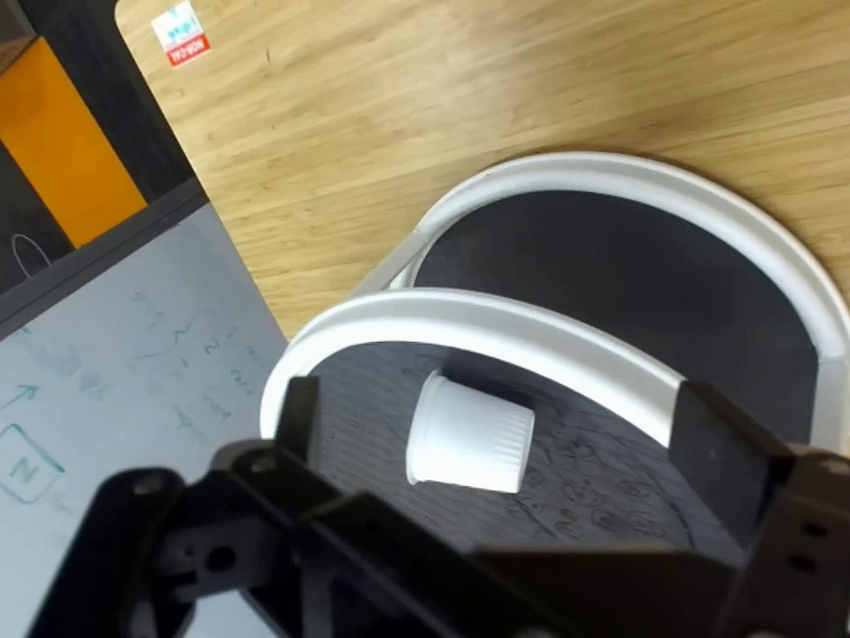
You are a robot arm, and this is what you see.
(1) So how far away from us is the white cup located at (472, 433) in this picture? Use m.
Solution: about 0.26 m
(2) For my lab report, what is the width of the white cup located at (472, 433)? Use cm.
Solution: about 5 cm
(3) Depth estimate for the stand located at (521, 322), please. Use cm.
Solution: about 26 cm
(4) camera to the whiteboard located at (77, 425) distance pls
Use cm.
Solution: about 95 cm
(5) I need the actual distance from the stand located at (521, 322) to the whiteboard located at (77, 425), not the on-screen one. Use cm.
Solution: about 87 cm
